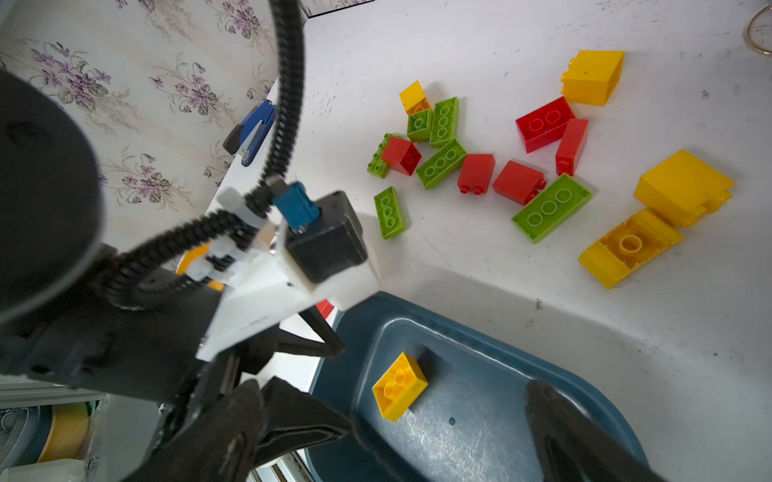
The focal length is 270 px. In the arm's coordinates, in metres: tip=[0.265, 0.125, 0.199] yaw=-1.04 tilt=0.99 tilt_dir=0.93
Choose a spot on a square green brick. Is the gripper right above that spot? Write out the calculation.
Square green brick: pixel (551, 208)
Spot straight below the gripper: (495, 373)
Error right in the picture ≈ 0.074 m
Error up in the picture ≈ 0.135 m
Picture right, in the arm's axes = (cos(yaw), sin(yaw)) = (cos(-1.04), sin(-1.04)) = (0.506, -0.862)
Picture up, in the arm's axes = (-sin(yaw), cos(yaw)) = (0.862, 0.506)
Move = error right * picture right + error up * picture up = 0.074 * (0.506, -0.862) + 0.135 * (0.862, 0.506) = (0.154, 0.005) m
Goal = tip + move = (0.265, 0.125) + (0.154, 0.005) = (0.419, 0.130) m
Distance to move = sqrt(0.154^2 + 0.005^2) = 0.154 m
Lined up (within 0.02 m)? 0.154 >= 0.02, so no
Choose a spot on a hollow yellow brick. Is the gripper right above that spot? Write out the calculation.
Hollow yellow brick: pixel (682, 189)
Spot straight below the gripper: (495, 373)
Error right in the picture ≈ 0.155 m
Error up in the picture ≈ 0.116 m
Picture right, in the arm's axes = (cos(yaw), sin(yaw)) = (cos(-1.04), sin(-1.04)) = (0.506, -0.862)
Picture up, in the arm's axes = (-sin(yaw), cos(yaw)) = (0.862, 0.506)
Move = error right * picture right + error up * picture up = 0.155 * (0.506, -0.862) + 0.116 * (0.862, 0.506) = (0.178, -0.075) m
Goal = tip + move = (0.265, 0.125) + (0.178, -0.075) = (0.443, 0.050) m
Distance to move = sqrt(0.178^2 + (-0.075)^2) = 0.193 m
Lined up (within 0.02 m)? 0.193 >= 0.02, so no
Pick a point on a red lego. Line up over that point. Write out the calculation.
Red lego: pixel (540, 126)
Spot straight below the gripper: (495, 373)
Error right in the picture ≈ 0.084 m
Error up in the picture ≈ 0.223 m
Picture right, in the arm's axes = (cos(yaw), sin(yaw)) = (cos(-1.04), sin(-1.04)) = (0.506, -0.862)
Picture up, in the arm's axes = (-sin(yaw), cos(yaw)) = (0.862, 0.506)
Move = error right * picture right + error up * picture up = 0.084 * (0.506, -0.862) + 0.223 * (0.862, 0.506) = (0.235, 0.040) m
Goal = tip + move = (0.265, 0.125) + (0.235, 0.040) = (0.500, 0.165) m
Distance to move = sqrt(0.235^2 + 0.040^2) = 0.238 m
Lined up before moving (within 0.02 m)? 0.238 >= 0.02, so no
